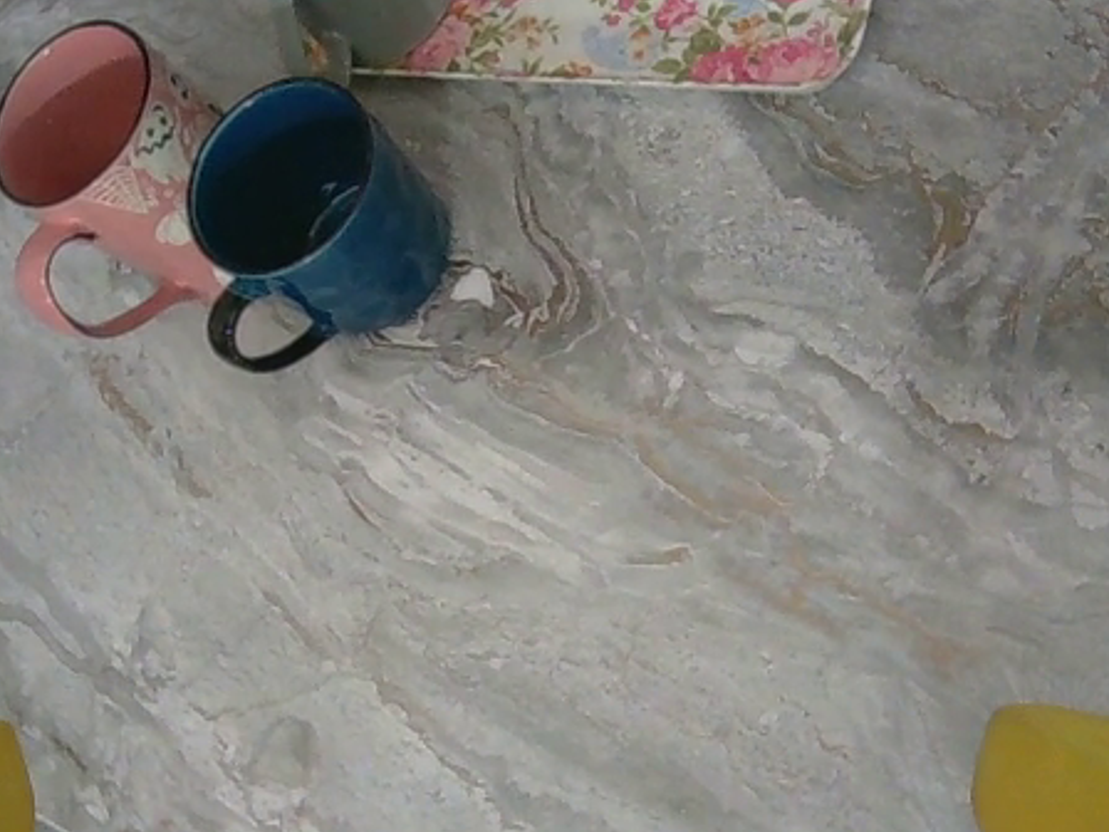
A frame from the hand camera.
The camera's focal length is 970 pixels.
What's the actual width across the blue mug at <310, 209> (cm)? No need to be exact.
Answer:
9
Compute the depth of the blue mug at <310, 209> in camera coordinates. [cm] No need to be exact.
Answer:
47
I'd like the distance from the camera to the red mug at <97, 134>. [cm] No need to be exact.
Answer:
45
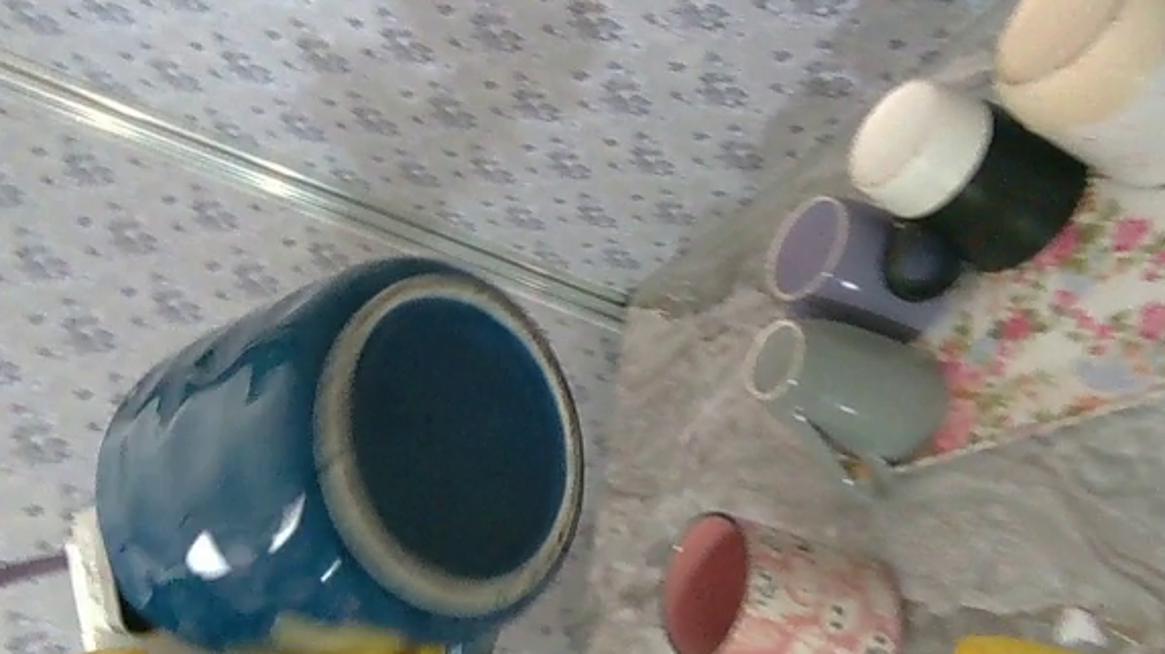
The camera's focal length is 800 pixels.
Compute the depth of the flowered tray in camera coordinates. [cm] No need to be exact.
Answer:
43
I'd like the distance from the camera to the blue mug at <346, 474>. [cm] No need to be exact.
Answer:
15
